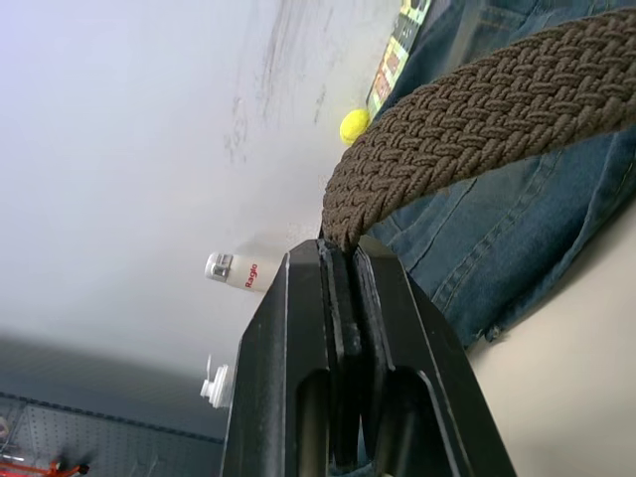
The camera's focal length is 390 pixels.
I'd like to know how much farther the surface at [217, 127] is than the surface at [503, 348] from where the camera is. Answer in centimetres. 45.3 cm
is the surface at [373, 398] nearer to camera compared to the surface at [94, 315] yes
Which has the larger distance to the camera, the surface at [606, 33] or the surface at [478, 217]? the surface at [478, 217]
